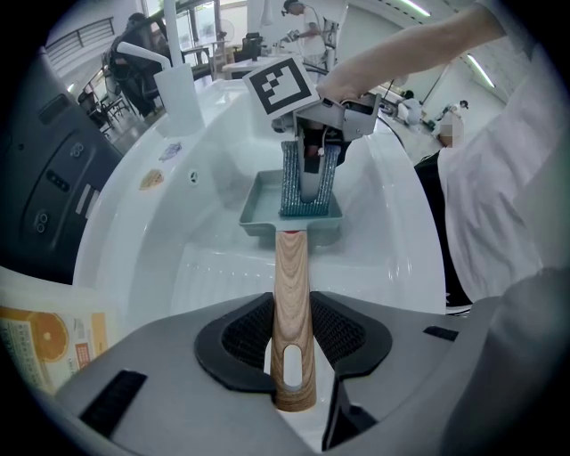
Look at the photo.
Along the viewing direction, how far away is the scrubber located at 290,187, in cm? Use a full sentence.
From the viewpoint of this photo, the scrubber located at 290,187 is 19.1cm away.
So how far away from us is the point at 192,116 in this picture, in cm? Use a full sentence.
Measured from the camera, the point at 192,116 is 15.4cm away.
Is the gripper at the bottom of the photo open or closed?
Closed on the pan's handle
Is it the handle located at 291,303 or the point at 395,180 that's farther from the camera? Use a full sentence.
Of the two, the handle located at 291,303 and the point at 395,180, the farther is the point at 395,180.
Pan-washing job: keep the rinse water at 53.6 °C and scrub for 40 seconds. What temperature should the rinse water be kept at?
53.6 °C
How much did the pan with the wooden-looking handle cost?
The photo doesn't show what the pan cost, so I can't tell.
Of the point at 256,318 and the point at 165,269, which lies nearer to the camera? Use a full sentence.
Measured from the camera, the closer of the point at 256,318 and the point at 165,269 is the point at 256,318.
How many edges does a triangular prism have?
A triangular prism has nine edges.
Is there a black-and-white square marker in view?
Yes, there is.
